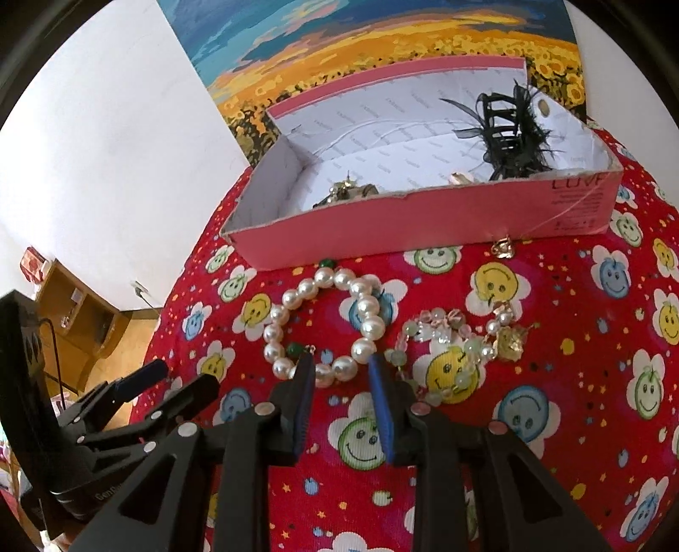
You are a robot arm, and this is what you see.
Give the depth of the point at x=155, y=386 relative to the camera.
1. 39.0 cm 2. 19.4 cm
2
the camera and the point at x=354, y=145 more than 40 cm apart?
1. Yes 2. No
2
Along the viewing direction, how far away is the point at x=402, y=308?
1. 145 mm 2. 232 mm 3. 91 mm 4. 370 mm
1
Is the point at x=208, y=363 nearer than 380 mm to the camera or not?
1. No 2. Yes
2
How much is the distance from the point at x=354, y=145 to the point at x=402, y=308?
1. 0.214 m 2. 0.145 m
1
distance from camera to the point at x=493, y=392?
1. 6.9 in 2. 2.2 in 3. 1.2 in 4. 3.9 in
4
